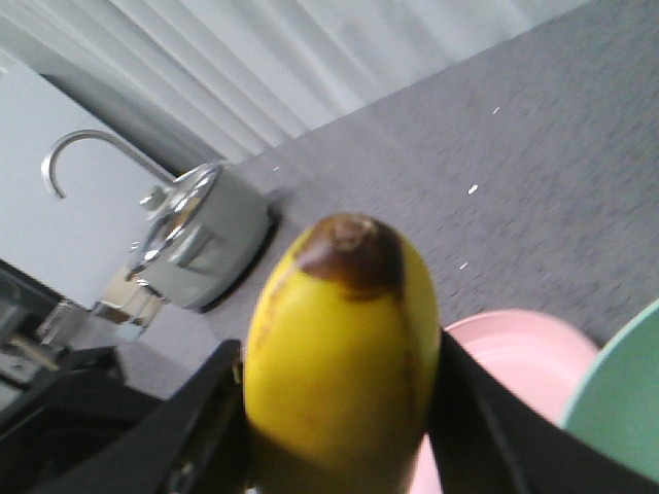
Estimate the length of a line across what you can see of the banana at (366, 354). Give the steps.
Real size ≈ 3.6 cm
Edge pixels: (244, 354), (439, 354)
Size in pixels = 439 − 244 = 195 px
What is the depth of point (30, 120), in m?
1.62
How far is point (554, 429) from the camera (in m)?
0.08
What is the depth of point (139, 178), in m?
1.75
